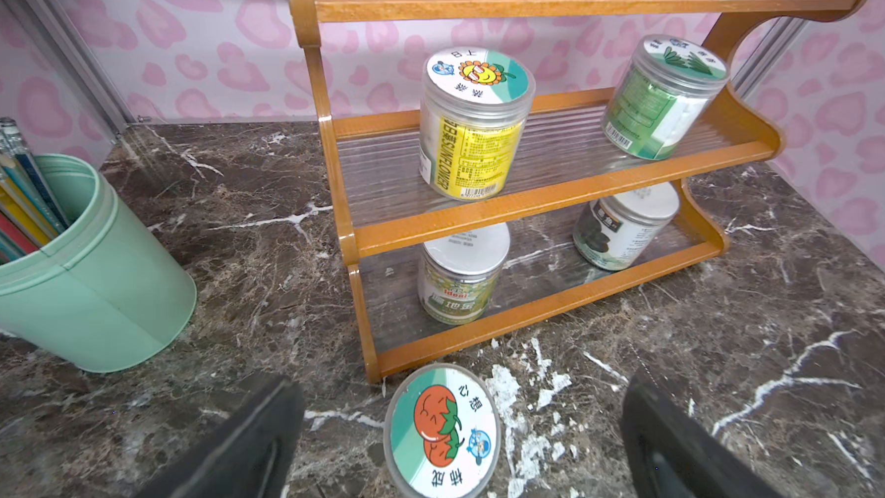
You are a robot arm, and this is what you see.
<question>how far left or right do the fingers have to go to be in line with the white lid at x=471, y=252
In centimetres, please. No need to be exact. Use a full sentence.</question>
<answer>The left/right gap between the gripper fingers and the white lid at x=471, y=252 measures 1 cm to the right.</answer>
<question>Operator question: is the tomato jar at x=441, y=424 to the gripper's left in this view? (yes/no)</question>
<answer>Yes</answer>
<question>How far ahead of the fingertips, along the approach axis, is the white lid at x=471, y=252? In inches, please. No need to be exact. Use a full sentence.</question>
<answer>In the gripper's forward direction, the gap from the tips to the white lid at x=471, y=252 measures 7 in.</answer>
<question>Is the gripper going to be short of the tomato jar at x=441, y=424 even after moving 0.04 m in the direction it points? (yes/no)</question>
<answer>Yes</answer>
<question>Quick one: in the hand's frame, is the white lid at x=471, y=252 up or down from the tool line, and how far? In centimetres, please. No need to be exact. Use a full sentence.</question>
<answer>For the arm to point straight at the white lid at x=471, y=252, its up/down shift in the end effector's frame is 8 cm down.</answer>
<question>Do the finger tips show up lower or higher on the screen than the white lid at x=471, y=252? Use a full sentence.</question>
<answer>The finger tips are lower in the camera image.</answer>
